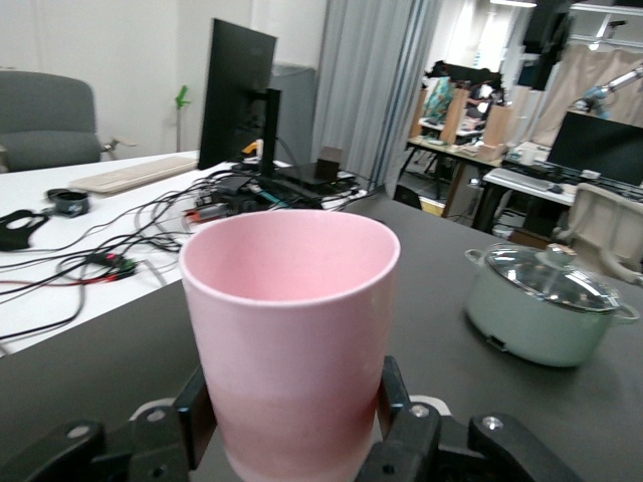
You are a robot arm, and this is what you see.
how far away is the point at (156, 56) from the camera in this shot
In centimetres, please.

The point at (156, 56) sits about 231.0 centimetres away.

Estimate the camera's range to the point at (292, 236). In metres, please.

Roughly 0.154 metres from the viewpoint.

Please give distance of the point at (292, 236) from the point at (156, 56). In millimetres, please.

Somewhere around 2628 millimetres.

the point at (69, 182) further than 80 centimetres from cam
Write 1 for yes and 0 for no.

1

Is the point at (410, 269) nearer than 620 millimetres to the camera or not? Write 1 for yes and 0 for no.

0

